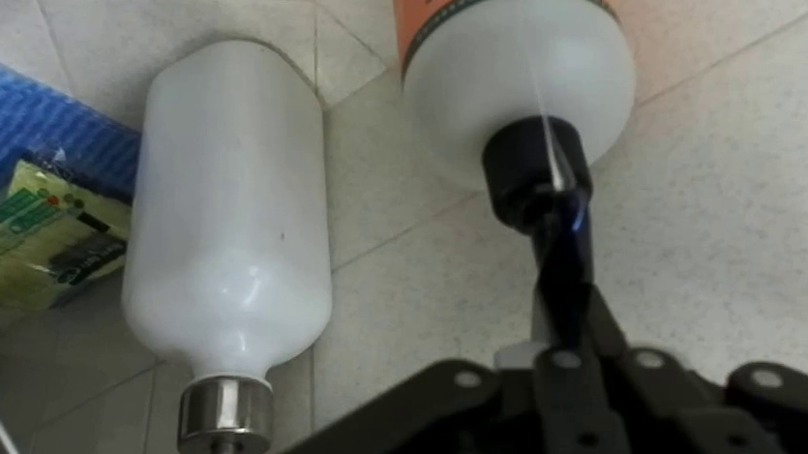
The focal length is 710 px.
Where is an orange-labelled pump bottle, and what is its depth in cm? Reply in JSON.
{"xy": [510, 60], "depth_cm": 18.5}
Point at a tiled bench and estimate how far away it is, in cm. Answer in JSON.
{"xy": [795, 214], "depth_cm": 19.1}
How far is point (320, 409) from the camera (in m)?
0.27
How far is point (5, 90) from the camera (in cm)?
30.8
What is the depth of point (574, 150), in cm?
18.4
